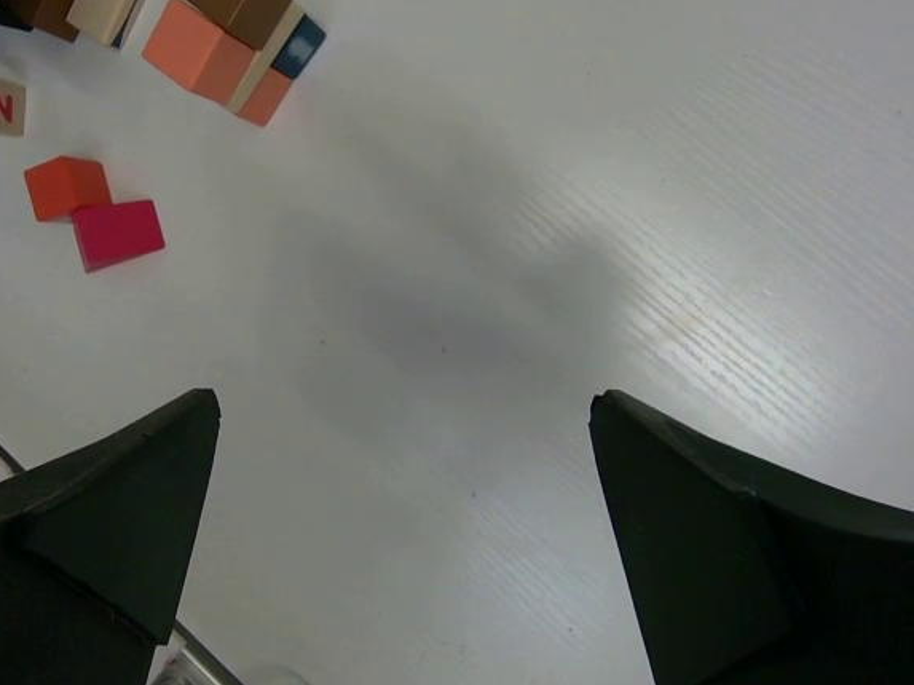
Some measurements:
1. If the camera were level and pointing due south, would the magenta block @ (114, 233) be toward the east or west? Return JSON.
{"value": "east"}
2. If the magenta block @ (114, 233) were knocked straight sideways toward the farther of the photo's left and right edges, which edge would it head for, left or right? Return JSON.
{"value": "right"}
